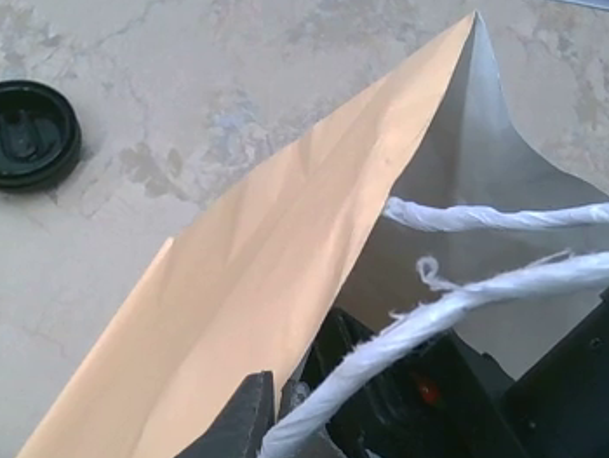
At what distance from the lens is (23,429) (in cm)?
42.2

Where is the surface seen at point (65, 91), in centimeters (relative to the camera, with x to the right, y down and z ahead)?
(-20.3, -11.6, 58.8)

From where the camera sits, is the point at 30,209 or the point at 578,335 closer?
the point at 578,335

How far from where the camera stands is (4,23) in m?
0.640

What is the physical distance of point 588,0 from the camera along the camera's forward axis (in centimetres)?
64.5

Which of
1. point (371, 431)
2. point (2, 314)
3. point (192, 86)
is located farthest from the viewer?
point (192, 86)

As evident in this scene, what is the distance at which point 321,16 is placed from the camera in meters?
0.623

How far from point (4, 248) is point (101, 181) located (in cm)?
8.7

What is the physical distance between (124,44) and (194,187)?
0.580ft

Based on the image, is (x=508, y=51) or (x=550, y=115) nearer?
(x=550, y=115)

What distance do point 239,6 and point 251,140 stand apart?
6.35 inches

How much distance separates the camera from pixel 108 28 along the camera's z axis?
24.72 inches

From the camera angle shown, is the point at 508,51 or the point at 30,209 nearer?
the point at 30,209

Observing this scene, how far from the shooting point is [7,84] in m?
0.534

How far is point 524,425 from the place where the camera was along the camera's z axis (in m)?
0.148

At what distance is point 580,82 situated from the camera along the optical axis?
22.18 inches

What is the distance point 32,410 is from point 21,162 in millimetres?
194

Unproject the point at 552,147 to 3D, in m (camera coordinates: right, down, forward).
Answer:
(0.191, -0.063, 0.526)

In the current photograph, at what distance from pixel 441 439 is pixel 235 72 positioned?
47.8cm

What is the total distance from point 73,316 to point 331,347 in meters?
0.344

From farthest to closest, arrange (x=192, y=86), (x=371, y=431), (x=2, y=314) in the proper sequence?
(x=192, y=86)
(x=2, y=314)
(x=371, y=431)

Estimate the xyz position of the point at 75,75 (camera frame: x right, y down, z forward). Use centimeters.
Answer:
(-19.6, -13.0, 59.7)

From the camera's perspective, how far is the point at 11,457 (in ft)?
1.349
